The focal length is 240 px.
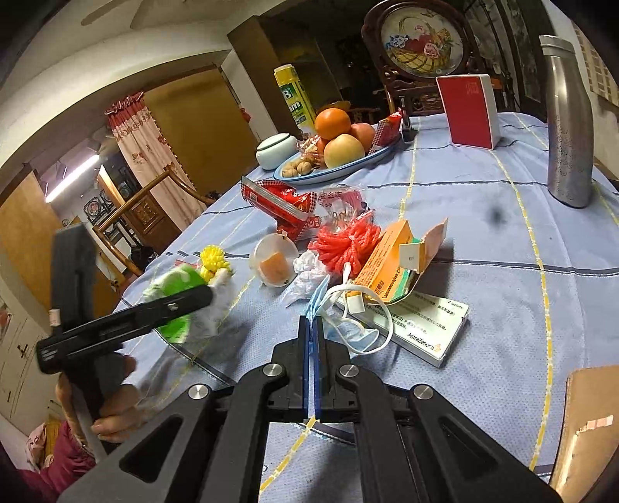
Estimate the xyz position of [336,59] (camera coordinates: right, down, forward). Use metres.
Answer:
(0.495, -4.017, 3.383)

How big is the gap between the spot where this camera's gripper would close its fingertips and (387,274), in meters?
0.070

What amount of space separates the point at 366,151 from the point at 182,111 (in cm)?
213.1

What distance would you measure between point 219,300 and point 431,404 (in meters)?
0.197

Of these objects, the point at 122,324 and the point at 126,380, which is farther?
the point at 126,380

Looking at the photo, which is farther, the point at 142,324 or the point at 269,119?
the point at 269,119

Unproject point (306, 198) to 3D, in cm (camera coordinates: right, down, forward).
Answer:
(-0.5, -7.8, 27.6)

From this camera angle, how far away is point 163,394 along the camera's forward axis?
198 mm

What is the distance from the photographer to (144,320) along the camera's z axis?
0.127 metres

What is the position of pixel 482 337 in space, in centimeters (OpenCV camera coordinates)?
(12.0, 5.1, 12.9)

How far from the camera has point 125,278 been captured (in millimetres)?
3458

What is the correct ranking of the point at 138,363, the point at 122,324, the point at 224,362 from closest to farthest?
the point at 122,324
the point at 224,362
the point at 138,363

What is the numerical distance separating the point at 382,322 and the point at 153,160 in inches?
80.90

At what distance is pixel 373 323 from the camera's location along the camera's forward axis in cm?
16.4

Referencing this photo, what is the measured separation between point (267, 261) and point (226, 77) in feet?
9.267

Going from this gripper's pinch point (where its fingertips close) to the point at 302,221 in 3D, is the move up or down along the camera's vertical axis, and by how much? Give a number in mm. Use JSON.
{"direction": "up", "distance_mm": 84}

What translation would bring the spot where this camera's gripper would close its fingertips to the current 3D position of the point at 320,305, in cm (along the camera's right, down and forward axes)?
(0.5, -1.1, 1.4)

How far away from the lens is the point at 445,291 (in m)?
0.171

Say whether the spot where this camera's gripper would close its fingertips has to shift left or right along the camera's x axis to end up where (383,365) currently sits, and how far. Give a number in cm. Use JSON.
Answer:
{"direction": "right", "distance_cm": 5.0}

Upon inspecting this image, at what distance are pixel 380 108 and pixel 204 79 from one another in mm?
1791

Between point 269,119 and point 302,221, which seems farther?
point 269,119

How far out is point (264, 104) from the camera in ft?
6.877

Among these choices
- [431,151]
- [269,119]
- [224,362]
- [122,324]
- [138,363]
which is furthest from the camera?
[269,119]

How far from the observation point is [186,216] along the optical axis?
1.804 m

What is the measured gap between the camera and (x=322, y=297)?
0.492 ft

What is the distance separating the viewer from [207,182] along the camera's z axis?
1.991m

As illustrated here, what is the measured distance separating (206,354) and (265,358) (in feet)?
0.259
